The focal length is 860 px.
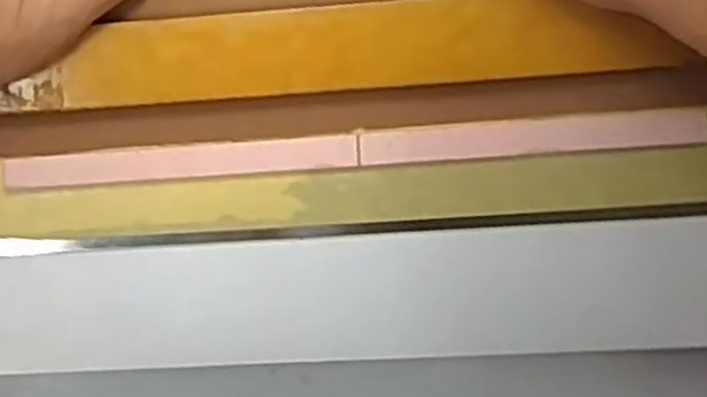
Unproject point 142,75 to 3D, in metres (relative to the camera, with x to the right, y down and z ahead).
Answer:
(-0.062, -0.036, 0.246)

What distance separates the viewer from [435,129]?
26.5 centimetres

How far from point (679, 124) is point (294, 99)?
0.369 ft

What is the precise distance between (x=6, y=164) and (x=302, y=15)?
0.335 ft

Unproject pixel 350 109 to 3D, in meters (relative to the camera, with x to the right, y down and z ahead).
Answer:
(-0.001, -0.027, 0.259)

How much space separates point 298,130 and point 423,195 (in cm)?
4.2

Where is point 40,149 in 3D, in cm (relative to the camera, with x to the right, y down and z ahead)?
(-9.6, -1.5, 25.3)

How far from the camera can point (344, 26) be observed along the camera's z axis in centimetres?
25.1

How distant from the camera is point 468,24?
0.25 m

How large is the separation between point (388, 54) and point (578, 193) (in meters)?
0.07

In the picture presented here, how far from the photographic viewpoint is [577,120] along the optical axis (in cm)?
26.6

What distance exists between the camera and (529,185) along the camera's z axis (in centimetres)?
27.1

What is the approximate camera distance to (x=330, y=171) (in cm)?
26.4

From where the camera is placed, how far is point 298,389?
30.1 cm

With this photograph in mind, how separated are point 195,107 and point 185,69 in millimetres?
13

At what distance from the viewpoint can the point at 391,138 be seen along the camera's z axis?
0.26 meters

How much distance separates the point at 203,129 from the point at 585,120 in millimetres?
113

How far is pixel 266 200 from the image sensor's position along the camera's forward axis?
10.41 inches
